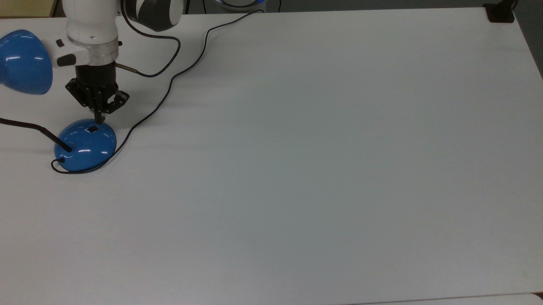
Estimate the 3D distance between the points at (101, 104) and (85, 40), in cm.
17.1
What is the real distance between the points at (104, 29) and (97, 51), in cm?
4.3
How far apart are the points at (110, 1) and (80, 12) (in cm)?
5.2
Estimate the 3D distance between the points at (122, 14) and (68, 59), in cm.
13.1
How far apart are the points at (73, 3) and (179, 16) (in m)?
0.18
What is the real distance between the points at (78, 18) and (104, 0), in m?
0.05
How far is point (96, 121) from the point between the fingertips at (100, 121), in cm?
1.4
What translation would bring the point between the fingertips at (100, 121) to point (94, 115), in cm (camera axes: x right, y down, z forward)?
-0.1, -1.2, -2.6
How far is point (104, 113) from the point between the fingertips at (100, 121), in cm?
3.5
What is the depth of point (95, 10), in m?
0.62
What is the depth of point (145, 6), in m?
0.68
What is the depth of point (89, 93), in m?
0.78
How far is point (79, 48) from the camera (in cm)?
66.7
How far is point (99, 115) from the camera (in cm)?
82.8
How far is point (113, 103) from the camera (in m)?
0.82
